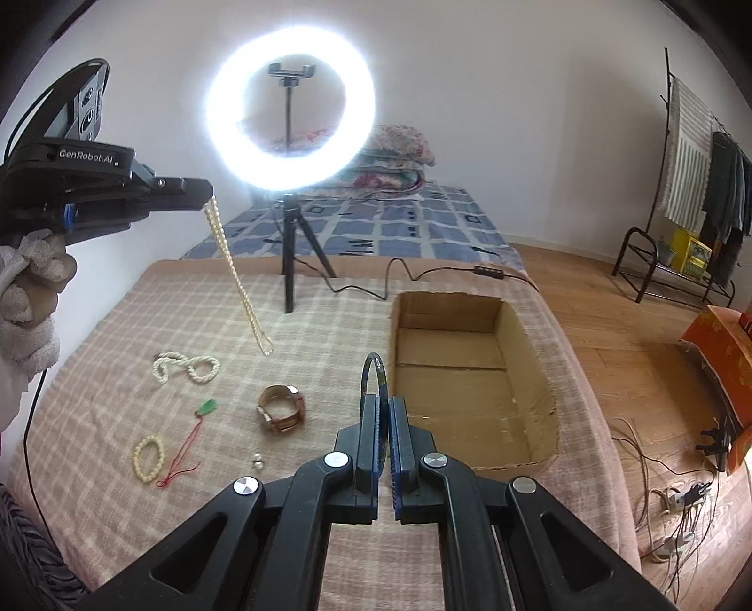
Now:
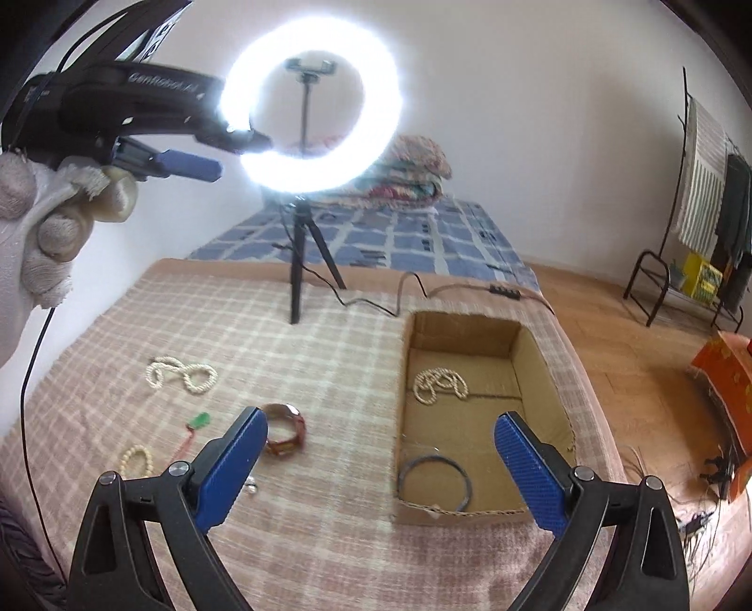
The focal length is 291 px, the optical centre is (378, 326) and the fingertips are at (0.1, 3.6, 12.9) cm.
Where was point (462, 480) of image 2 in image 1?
[452, 444]
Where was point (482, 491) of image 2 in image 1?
[471, 453]
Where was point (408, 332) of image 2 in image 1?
[396, 313]
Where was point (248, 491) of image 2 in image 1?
[256, 467]
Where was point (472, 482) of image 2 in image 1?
[461, 445]
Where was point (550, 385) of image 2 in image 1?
[533, 356]
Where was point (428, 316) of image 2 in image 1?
[414, 297]
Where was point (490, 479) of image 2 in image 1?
[478, 443]
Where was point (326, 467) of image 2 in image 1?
[326, 439]
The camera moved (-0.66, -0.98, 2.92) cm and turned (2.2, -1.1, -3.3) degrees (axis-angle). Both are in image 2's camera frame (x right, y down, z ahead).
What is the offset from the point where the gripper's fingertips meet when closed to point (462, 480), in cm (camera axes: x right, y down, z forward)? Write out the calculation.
In image 1: (452, 444)
Lens distortion: too large to triangulate
Estimated depth ≈ 24.8 cm
Right of the camera ≈ 8.3 cm
Down from the camera ≈ 15.1 cm
From the fingertips = (right, down, depth) - fingertips = (8.3, 15.1, 24.8) - (0.1, 3.6, 12.9) = (8.2, 11.5, 11.9) cm
Between the fingers? no
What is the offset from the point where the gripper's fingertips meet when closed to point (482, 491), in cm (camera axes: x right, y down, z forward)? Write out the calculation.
In image 1: (471, 453)
Lens distortion: too large to triangulate
Estimated depth ≈ 23.6 cm
Right of the camera ≈ 10.2 cm
Down from the camera ≈ 16.0 cm
From the fingertips = (right, down, depth) - fingertips = (10.2, 16.0, 23.6) - (0.1, 3.6, 12.9) = (10.1, 12.4, 10.7) cm
Between the fingers? no
